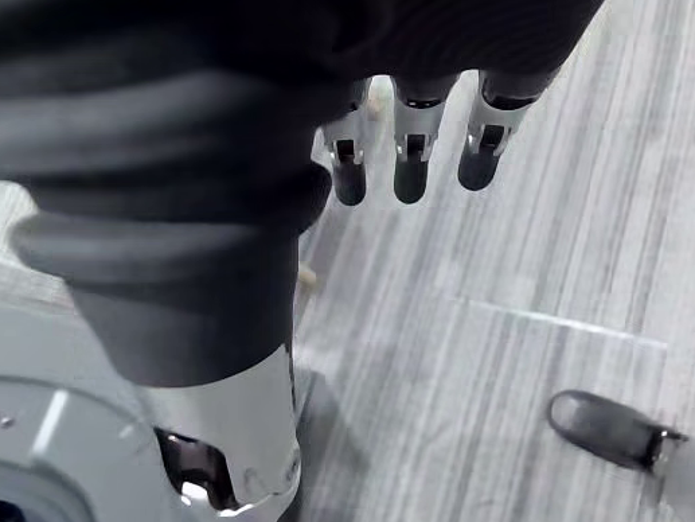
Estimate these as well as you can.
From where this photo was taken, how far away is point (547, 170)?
About 63.6 cm from the camera.
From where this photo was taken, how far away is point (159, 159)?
About 4.5 cm from the camera.
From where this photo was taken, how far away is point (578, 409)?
About 50.2 cm from the camera.
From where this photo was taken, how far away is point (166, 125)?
About 4.4 cm from the camera.
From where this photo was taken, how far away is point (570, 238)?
About 58.5 cm from the camera.
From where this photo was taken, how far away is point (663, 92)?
About 60.8 cm from the camera.
